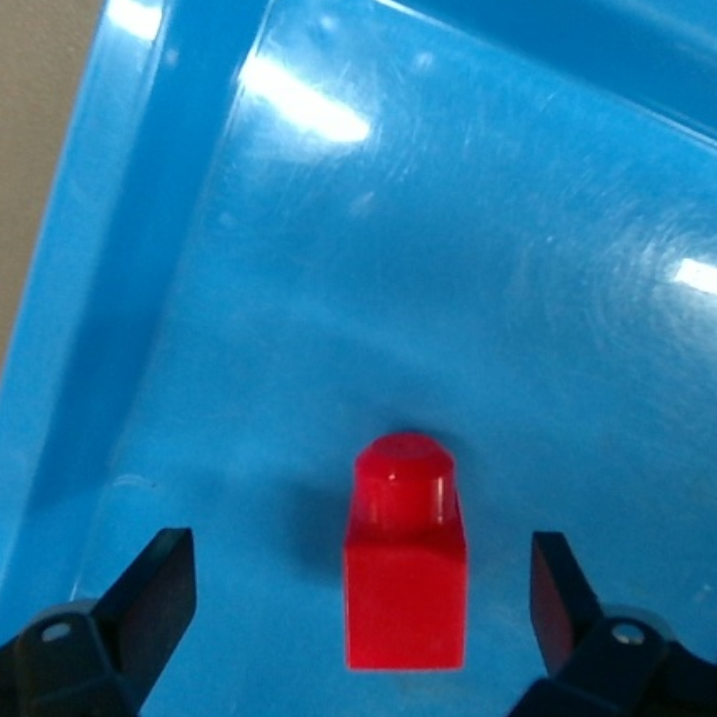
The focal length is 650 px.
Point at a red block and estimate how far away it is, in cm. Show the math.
Pixel: (406, 549)
Edges: (406, 434), (406, 669)
Span in pixels = 669 − 434 = 235 px
Actual span ≈ 5.7 cm
Depth = focal length × actual span ÷ span in pixels = 650 × 5.7 ÷ 235 = 15.8 cm
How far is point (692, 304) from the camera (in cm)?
17.2
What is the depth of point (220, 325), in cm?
17.2
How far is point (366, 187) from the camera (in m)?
0.16
